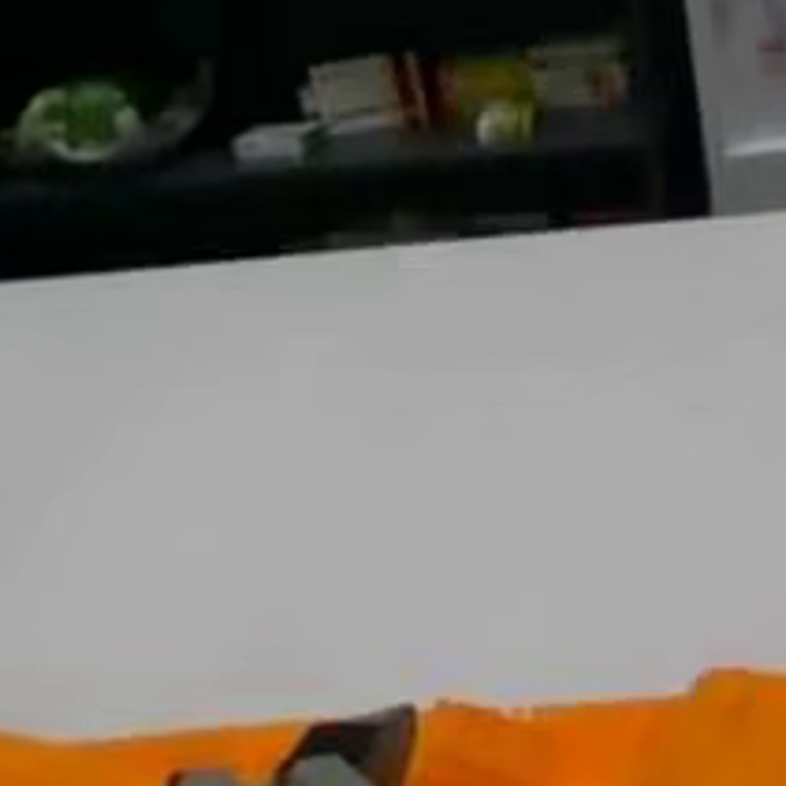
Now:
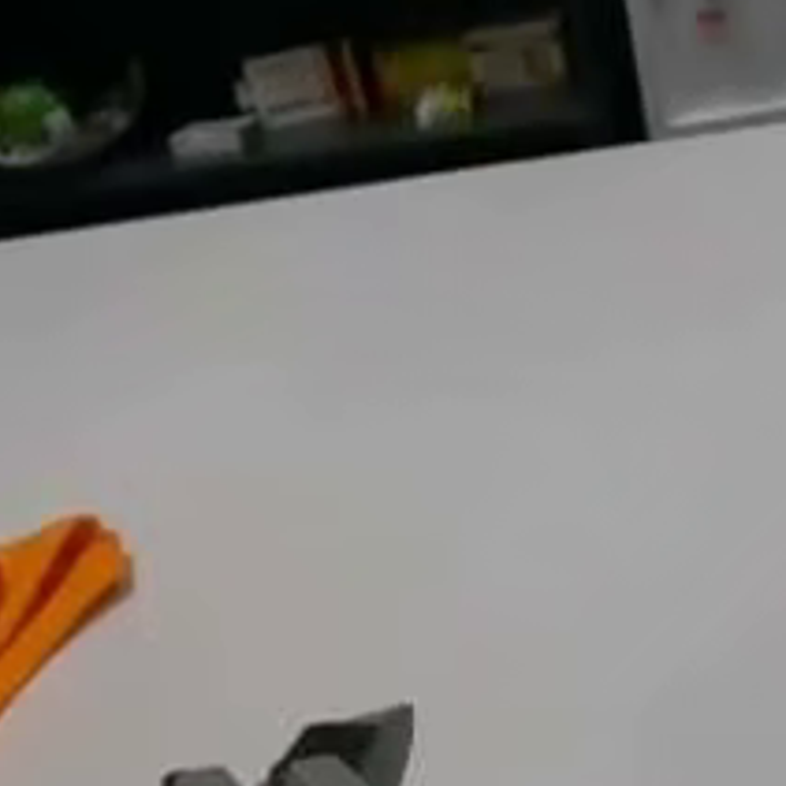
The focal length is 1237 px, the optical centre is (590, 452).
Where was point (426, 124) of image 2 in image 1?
[486, 140]
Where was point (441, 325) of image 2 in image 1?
[465, 411]
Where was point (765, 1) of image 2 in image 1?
out of view
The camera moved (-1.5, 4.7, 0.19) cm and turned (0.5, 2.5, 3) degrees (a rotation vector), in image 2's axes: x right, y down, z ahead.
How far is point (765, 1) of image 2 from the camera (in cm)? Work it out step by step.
Same point in image 1: out of view, so can't triangulate
Estimated depth ~ 157.7 cm
